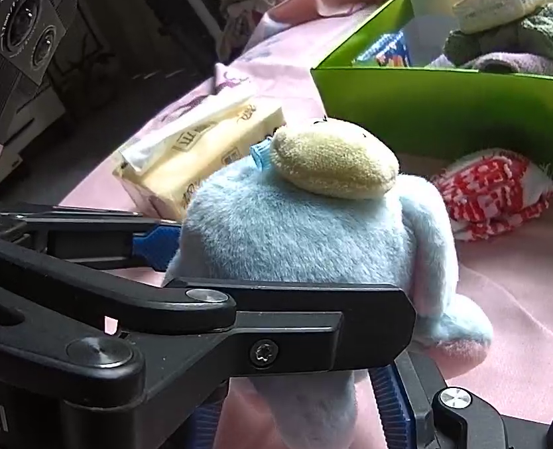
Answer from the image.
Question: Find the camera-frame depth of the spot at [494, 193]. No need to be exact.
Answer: Its depth is about 19 centimeters.

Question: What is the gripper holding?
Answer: A light blue plush toy

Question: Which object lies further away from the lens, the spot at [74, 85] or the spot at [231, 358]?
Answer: The spot at [74, 85] is deeper.

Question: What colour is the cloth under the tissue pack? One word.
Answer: Pink

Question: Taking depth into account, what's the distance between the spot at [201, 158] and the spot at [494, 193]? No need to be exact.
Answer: 19 centimeters

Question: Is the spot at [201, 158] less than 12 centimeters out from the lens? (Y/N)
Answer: N.

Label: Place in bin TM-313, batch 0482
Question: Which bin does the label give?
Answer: TM-313

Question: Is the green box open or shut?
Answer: Open

